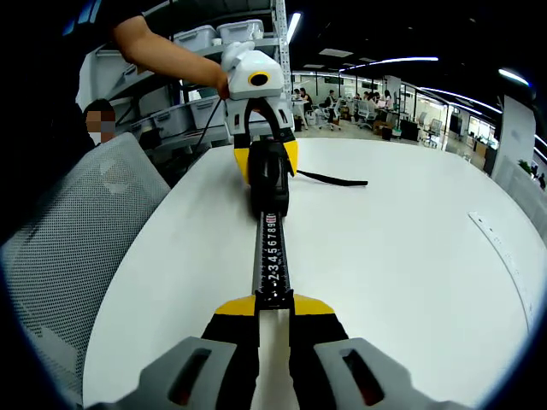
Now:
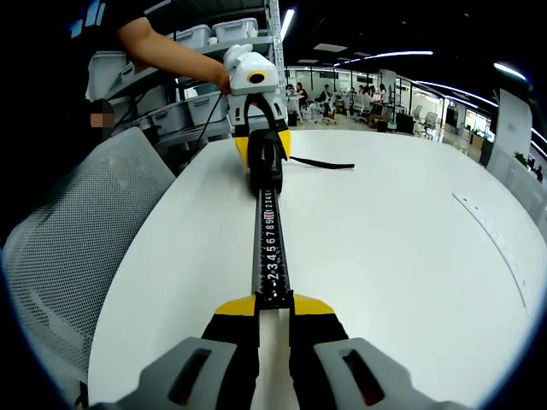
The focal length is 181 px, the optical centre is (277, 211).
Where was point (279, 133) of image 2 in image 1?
[285, 144]
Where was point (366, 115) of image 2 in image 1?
[370, 122]
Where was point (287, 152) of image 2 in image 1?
[294, 166]
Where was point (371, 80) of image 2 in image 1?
[376, 86]
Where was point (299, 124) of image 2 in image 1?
[304, 129]
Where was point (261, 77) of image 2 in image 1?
[265, 78]
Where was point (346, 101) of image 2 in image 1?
[351, 107]
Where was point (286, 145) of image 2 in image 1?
[293, 158]
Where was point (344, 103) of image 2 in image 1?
[348, 109]
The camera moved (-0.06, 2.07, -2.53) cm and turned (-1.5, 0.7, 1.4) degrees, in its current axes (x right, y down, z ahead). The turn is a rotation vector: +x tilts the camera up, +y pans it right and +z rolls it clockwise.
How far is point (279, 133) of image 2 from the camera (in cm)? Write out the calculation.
Same point in image 1: (285, 144)
Lens distortion: small
Corrected for the turn = (285, 144) rotated by (1.5, -0.7, -1.4) degrees = (281, 138)
Parallax in y = 138 - 133 = 5 px, too small to triangulate
Depth by eye ≈ 27.2 cm
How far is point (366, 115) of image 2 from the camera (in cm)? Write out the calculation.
Same point in image 1: (370, 122)
Lens distortion: too large to triangulate
Depth by eye ≈ 405.4 cm
